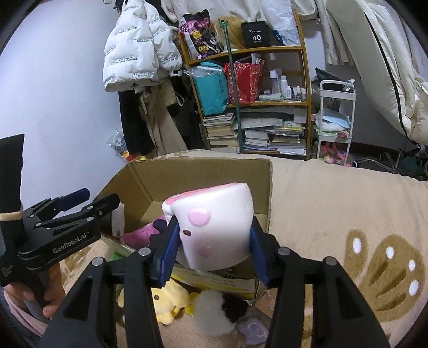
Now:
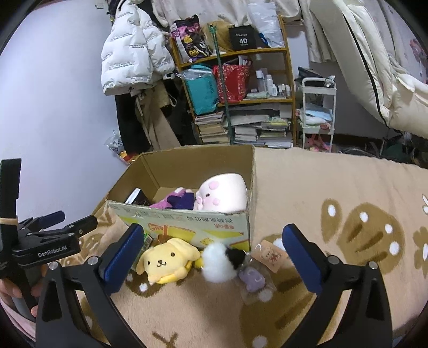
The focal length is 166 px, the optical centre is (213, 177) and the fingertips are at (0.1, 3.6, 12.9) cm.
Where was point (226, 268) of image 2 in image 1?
[222, 322]
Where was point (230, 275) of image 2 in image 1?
[226, 329]
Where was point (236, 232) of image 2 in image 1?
[239, 288]
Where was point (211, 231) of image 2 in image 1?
[205, 283]
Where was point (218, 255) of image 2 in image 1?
[213, 306]
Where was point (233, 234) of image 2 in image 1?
[235, 288]
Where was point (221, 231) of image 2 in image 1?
[219, 285]
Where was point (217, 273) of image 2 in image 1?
[211, 326]
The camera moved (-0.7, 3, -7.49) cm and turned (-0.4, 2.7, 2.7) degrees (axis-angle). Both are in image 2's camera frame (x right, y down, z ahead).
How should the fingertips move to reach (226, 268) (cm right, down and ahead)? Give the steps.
Match in image 1: (222, 322)
Lens distortion: too large to triangulate
Depth by eye ≈ 19.6 cm
Right of the camera ≈ 1.8 cm
Down from the camera ≈ 12.0 cm
Offset = (right, down, depth) - fingertips = (1.8, 12.0, 19.6) - (0.1, 3.6, 12.9) = (1.7, 8.4, 6.7) cm
If I closed now, would that point be between the fingertips? no
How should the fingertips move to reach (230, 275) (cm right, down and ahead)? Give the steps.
Match in image 1: (226, 329)
Lens distortion: too large to triangulate
Depth by eye ≈ 19.7 cm
Right of the camera ≈ 2.3 cm
Down from the camera ≈ 13.3 cm
Offset = (right, down, depth) - fingertips = (2.3, 13.3, 19.7) - (0.1, 3.6, 12.9) = (2.2, 9.7, 6.8) cm
If I closed now, would that point be between the fingertips? no
